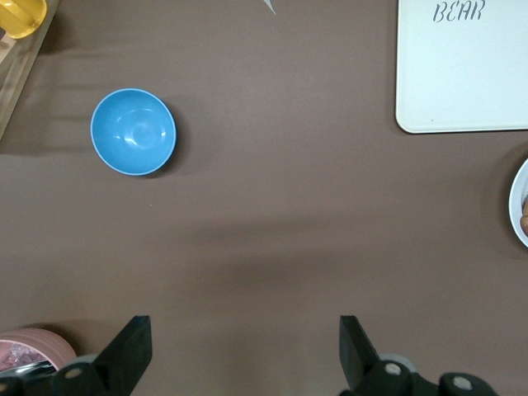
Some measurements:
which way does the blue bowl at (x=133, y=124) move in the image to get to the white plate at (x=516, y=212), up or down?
down

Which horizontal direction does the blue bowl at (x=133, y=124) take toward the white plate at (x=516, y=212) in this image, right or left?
right

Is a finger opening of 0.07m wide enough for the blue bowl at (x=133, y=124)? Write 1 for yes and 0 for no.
0

